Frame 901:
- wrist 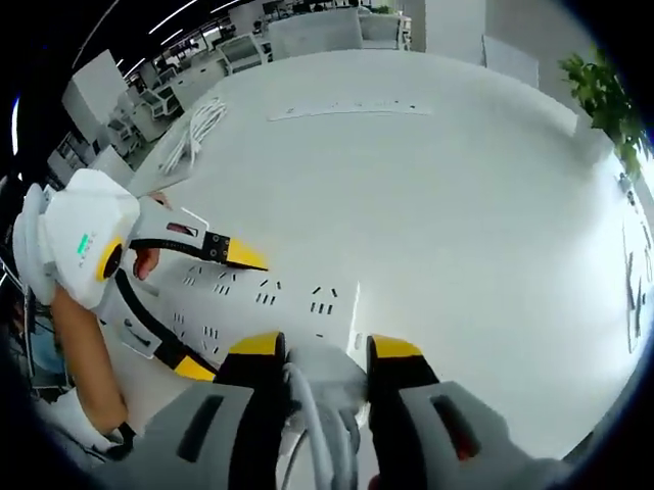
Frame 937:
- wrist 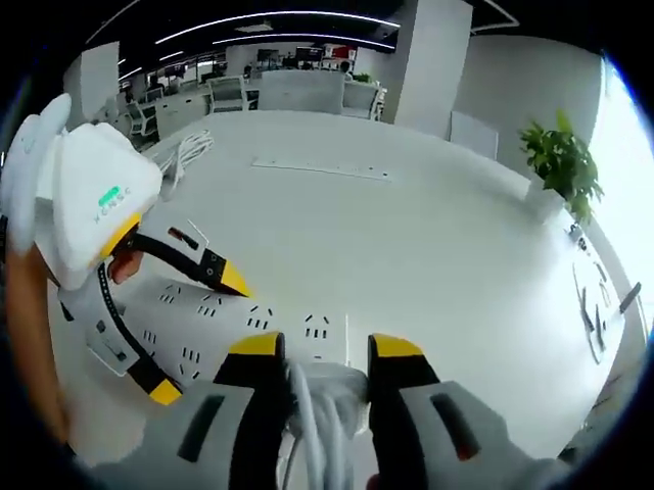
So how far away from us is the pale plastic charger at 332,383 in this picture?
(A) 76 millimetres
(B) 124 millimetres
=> (A) 76 millimetres
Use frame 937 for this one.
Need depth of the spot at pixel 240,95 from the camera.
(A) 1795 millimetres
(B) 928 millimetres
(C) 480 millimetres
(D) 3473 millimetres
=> (A) 1795 millimetres
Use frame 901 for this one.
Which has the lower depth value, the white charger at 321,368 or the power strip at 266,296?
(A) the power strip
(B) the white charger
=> (B) the white charger
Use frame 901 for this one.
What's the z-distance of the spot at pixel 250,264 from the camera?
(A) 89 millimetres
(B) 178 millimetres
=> (B) 178 millimetres
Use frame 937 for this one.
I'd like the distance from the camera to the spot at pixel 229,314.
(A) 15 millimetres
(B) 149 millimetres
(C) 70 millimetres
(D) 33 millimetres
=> (B) 149 millimetres
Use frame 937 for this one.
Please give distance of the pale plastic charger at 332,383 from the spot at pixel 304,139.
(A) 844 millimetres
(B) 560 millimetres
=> (B) 560 millimetres
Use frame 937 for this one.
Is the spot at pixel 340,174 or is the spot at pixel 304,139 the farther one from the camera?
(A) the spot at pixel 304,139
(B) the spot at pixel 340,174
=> (A) the spot at pixel 304,139
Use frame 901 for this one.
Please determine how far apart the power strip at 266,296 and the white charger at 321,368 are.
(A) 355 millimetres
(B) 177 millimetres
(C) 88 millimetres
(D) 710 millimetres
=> (C) 88 millimetres
